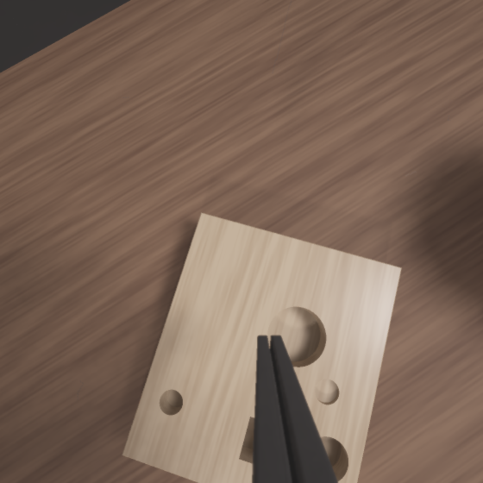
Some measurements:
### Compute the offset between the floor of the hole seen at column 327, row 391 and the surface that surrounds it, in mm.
Roughly 4 mm.

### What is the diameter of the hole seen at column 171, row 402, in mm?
Roughly 12 mm.

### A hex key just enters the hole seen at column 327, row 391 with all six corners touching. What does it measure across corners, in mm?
Roughly 12 mm.

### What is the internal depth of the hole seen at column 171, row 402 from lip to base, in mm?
Roughly 13 mm.

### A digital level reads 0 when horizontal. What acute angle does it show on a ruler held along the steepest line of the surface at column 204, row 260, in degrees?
Roughly 0 deg.

